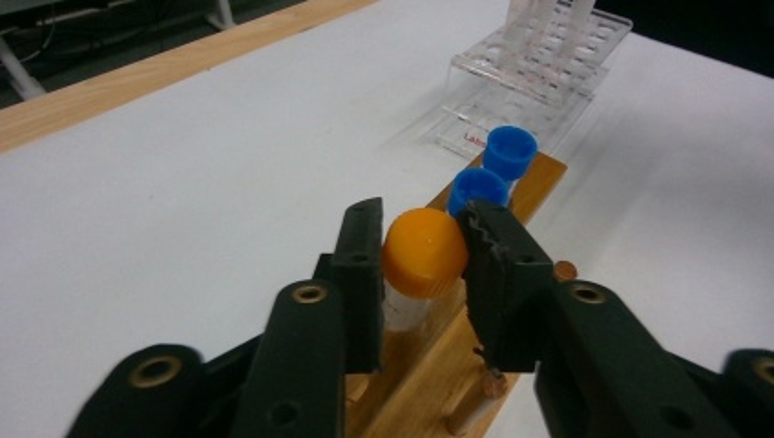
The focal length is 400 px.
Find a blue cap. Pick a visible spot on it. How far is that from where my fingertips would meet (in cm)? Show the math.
Where the fingertips would meet: at (420, 245), depth ≈ 11.4 cm
Blue cap: at (512, 143), depth ≈ 12.3 cm
Forward = object depth − fingertip depth = 12.3 − 11.4 = 0.9 cm
Right of the fingertips ≈ 2.9 cm
Down from the fingertips ≈ -3.1 cm
Total distance = √(forward² + right² + down²) = √(0.9² + 2.9² + (-3.1)²) = 4.3 cm
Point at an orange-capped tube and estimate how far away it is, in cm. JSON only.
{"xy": [422, 250], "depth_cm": 8.7}
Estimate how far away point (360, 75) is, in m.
0.38
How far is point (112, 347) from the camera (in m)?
0.20
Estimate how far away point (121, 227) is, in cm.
24.9
